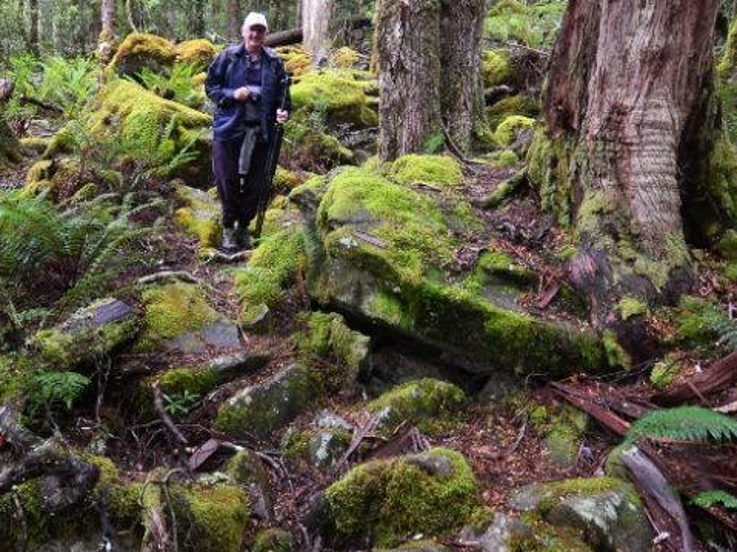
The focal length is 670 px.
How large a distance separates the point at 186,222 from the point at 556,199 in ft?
12.2

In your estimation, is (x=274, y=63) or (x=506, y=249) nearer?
(x=506, y=249)

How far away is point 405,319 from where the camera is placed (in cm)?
395

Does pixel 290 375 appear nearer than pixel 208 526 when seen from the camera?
No

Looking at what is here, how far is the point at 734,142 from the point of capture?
627 centimetres

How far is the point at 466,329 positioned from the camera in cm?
385

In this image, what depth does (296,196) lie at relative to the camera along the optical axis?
585 cm

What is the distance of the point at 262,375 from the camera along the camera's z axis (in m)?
3.95

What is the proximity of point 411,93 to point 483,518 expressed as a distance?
4735 millimetres

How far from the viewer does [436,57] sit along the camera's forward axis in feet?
21.4

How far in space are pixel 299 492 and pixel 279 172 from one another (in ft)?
17.3

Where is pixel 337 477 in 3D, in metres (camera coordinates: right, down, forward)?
(-0.16, 0.97, 3.25)

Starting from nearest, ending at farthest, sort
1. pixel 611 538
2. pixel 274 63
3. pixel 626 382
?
pixel 611 538 → pixel 626 382 → pixel 274 63

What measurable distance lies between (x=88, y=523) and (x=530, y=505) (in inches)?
70.3

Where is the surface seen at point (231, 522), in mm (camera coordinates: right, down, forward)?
(-578, 1019, 2791)

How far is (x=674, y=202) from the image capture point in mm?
4317

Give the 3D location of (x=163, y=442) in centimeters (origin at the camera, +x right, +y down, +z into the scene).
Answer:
(-110, 88, 354)

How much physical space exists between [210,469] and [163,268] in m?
2.50

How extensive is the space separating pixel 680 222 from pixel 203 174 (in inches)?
214

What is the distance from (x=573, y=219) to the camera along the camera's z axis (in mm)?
4494

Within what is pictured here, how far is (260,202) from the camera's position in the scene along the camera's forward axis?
20.3ft

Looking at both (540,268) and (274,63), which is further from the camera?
(274,63)

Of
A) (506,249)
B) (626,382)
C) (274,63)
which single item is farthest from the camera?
(274,63)
